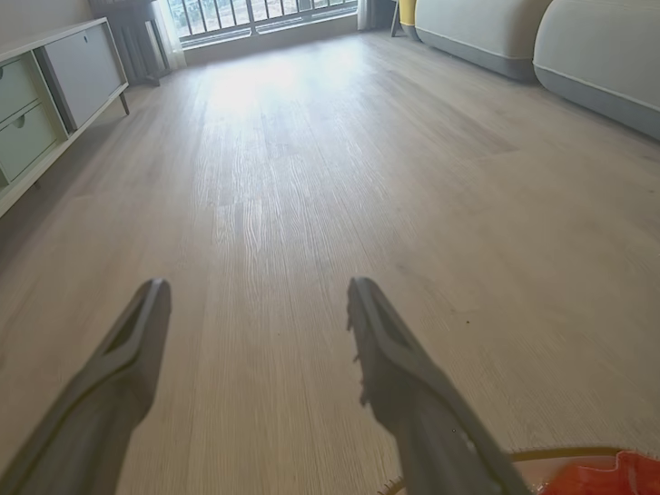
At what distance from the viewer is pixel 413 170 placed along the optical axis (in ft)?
4.42

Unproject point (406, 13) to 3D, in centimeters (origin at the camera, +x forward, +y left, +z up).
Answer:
(284.1, -47.4, 147.8)

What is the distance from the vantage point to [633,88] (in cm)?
125.8

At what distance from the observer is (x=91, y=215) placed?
139.9cm

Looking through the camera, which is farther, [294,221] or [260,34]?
[260,34]

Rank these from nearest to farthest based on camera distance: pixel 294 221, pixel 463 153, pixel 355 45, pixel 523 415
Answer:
1. pixel 523 415
2. pixel 294 221
3. pixel 463 153
4. pixel 355 45

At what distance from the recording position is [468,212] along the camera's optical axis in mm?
1119

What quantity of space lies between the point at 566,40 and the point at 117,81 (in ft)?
6.68

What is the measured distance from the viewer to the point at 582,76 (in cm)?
143.9

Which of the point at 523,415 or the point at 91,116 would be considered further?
the point at 91,116

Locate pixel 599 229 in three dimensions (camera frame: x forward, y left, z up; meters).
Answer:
(0.994, -0.556, 0.038)

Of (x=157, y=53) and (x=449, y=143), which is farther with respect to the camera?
(x=157, y=53)

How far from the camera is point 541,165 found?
49.69 inches

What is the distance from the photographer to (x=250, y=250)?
1104 mm

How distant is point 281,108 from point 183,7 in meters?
2.04

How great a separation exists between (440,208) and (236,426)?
0.73 metres

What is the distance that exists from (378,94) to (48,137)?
4.500ft

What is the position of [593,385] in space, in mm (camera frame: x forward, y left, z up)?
(687, -375, -198)

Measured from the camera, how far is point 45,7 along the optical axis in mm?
2300

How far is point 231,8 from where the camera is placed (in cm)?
349.1

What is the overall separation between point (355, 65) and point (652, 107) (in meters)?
1.65

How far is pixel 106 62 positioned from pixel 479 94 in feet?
5.82

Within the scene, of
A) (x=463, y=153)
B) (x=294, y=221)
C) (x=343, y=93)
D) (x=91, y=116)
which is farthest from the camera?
(x=343, y=93)
